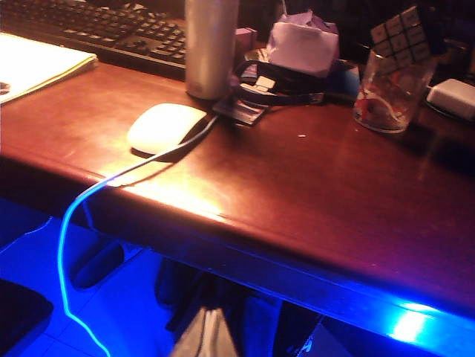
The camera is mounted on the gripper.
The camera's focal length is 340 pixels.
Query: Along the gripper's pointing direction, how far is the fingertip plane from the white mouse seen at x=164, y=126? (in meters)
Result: Close to 0.288 m.
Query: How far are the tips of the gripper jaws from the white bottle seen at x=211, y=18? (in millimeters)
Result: I'd put it at 391 mm.
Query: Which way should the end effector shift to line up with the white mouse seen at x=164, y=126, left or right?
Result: For the white mouse seen at x=164, y=126, it's left.
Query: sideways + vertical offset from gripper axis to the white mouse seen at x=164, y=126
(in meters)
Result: The gripper should go 0.081 m left and 0.049 m down.
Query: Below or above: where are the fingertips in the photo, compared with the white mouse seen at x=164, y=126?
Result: In the photo, the fingertips are below the white mouse seen at x=164, y=126.
